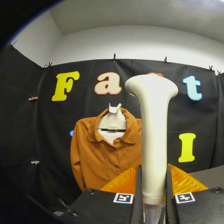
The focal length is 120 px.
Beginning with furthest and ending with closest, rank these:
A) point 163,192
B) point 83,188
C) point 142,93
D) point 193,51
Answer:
point 193,51 > point 83,188 > point 142,93 > point 163,192

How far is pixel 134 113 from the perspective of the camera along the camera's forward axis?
89.9 cm

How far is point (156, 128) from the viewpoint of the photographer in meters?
0.118

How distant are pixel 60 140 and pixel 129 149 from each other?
28.68 inches

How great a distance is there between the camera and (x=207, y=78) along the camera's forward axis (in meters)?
0.831

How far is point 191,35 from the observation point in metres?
1.048

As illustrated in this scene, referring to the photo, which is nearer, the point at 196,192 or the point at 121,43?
the point at 196,192

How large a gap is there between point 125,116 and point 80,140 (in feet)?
0.833

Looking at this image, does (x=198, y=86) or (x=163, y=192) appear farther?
(x=198, y=86)

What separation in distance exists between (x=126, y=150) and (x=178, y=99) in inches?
27.77

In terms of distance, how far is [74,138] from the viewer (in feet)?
1.758

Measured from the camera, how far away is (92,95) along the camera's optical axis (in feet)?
3.224

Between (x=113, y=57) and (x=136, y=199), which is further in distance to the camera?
(x=113, y=57)

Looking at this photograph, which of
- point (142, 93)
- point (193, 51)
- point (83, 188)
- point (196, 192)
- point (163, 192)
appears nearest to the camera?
point (196, 192)

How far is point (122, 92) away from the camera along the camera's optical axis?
0.947 m

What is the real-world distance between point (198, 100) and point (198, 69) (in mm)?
414

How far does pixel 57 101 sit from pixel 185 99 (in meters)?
1.174

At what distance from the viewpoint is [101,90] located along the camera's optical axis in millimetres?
975

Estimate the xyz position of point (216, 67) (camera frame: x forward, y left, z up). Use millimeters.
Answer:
(864, -1180, 669)

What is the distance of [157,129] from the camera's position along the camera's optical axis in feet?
0.384

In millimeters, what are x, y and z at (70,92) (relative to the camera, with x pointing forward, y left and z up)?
(1015, 395, 200)

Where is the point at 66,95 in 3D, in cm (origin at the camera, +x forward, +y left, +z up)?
(101.4, 44.4, 16.9)

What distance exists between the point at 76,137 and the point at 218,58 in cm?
186.3
